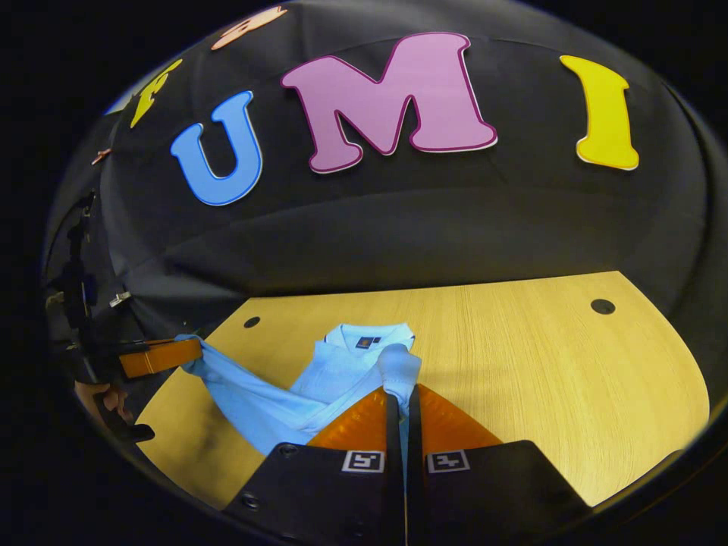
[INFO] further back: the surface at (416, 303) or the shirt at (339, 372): the surface at (416, 303)
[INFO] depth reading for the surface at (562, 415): 17.1 cm
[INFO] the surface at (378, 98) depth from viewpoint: 31.0 cm
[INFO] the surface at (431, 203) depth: 41.5 cm
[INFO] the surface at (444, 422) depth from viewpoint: 8.5 cm
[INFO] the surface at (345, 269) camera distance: 56.6 cm
